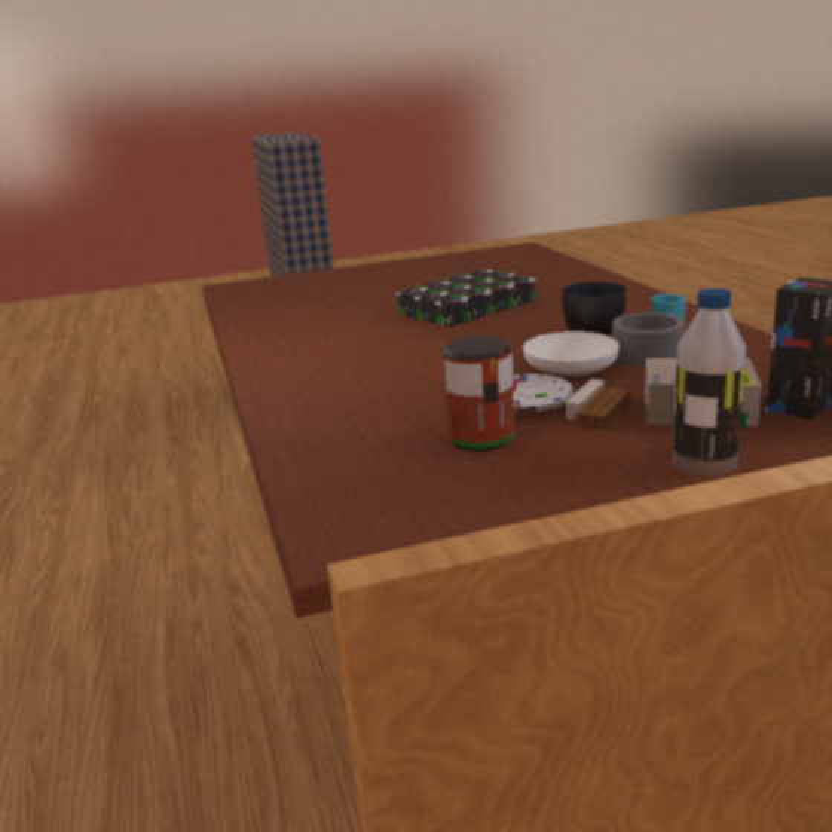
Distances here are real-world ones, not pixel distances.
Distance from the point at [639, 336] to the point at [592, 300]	10.1 cm
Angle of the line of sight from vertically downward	68°
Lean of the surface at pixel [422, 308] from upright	0°
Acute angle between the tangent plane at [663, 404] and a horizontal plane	90°
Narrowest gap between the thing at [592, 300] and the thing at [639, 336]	1.3 cm
